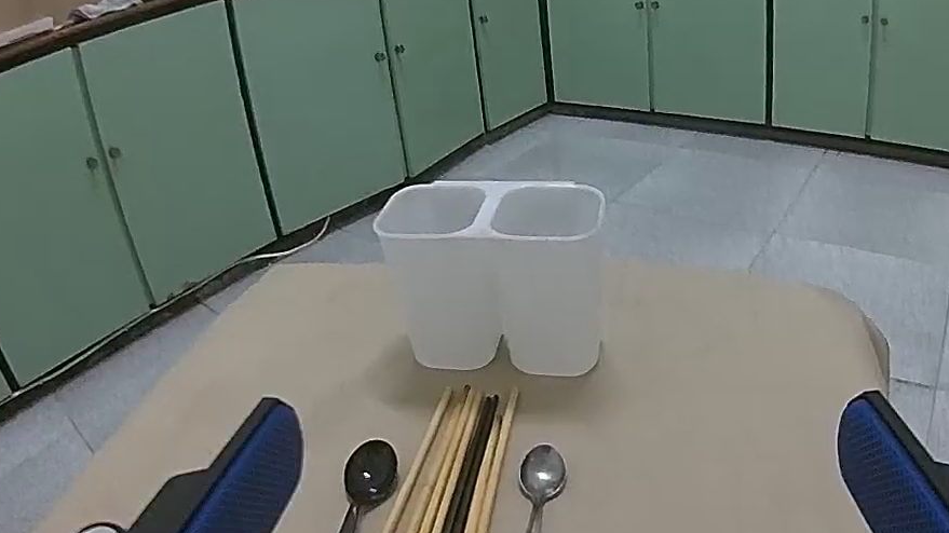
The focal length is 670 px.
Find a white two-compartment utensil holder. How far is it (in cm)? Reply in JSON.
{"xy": [484, 260], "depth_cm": 43.2}
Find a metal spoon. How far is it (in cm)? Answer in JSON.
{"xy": [544, 470], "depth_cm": 38.2}
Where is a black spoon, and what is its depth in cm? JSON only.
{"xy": [369, 475], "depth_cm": 36.8}
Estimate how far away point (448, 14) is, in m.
2.150
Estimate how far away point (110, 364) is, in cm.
130.8
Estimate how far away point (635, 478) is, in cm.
37.6
